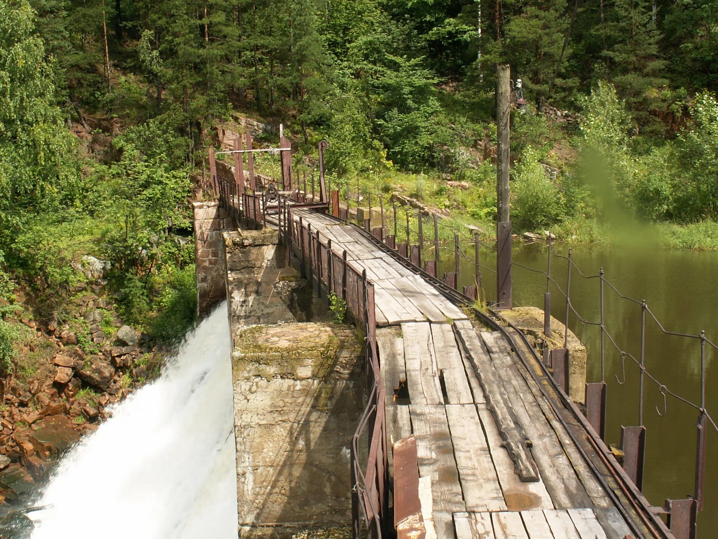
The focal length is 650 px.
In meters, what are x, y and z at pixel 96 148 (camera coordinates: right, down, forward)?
(-11.99, -5.52, 29.89)

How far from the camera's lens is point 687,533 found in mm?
4781

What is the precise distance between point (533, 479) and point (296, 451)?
10.8 feet

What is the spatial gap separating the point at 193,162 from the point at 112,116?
18.1 ft

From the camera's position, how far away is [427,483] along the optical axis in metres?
4.88

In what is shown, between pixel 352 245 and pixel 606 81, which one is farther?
pixel 606 81

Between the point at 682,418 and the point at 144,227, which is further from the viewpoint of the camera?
the point at 144,227

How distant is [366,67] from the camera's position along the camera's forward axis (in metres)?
36.5

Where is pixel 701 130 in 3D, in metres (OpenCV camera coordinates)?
(15.07, -6.09, 28.70)

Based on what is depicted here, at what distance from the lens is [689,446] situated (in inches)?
478

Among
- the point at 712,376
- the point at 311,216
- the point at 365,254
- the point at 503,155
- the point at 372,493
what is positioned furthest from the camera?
the point at 311,216

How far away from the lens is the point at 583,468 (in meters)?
5.02

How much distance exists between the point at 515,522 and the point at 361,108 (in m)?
32.3

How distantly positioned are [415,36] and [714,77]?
16217 millimetres

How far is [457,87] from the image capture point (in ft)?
127

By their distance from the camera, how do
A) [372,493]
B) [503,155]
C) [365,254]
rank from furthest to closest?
[365,254], [503,155], [372,493]

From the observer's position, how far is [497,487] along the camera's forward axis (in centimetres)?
488

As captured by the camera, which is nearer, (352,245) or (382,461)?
(382,461)

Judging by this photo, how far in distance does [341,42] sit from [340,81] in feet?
22.2

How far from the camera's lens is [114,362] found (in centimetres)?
1961

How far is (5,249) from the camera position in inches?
814

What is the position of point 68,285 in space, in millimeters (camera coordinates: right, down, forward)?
(-9284, 508, 20906)

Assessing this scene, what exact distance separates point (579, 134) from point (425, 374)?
3007 centimetres
